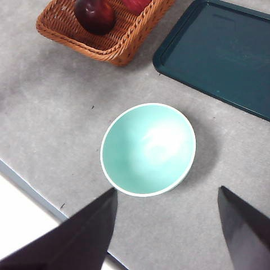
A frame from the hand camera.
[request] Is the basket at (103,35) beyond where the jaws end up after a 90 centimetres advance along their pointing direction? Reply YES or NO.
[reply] NO
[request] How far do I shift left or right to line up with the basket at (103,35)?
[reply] 11.4 centimetres left
